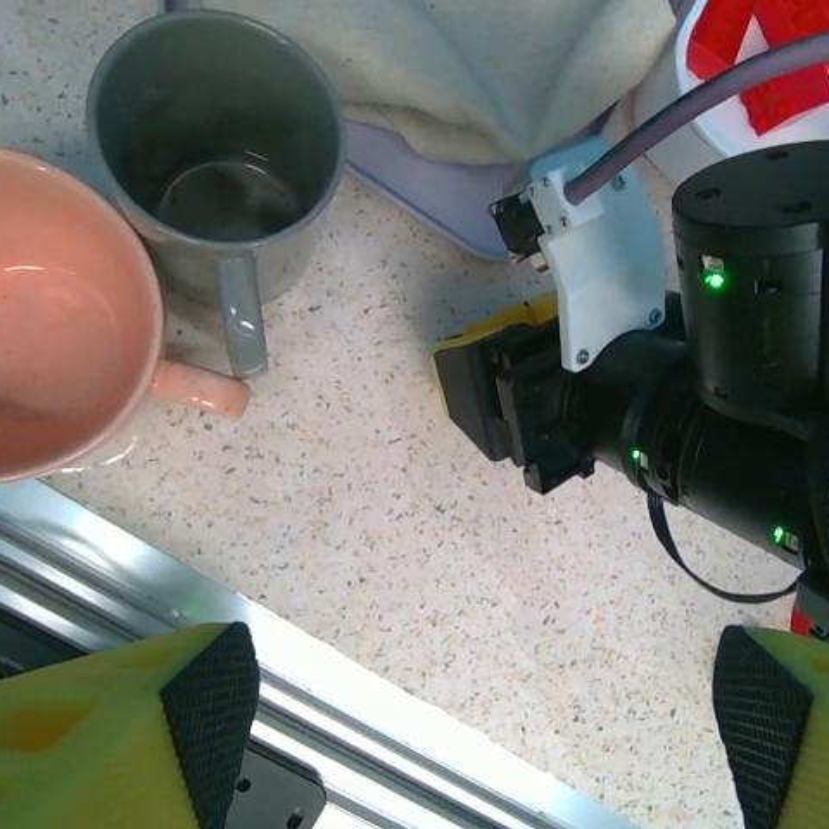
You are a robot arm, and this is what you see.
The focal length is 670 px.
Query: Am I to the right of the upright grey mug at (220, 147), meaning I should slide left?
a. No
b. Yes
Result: b
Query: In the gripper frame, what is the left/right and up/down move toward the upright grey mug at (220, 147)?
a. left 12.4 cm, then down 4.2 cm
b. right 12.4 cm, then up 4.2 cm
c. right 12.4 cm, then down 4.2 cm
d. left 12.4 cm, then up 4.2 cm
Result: d
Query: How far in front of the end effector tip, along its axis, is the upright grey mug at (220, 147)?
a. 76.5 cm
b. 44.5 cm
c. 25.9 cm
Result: c
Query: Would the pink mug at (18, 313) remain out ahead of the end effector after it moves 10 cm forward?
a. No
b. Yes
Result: b
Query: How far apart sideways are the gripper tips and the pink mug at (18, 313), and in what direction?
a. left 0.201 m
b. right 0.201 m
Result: a
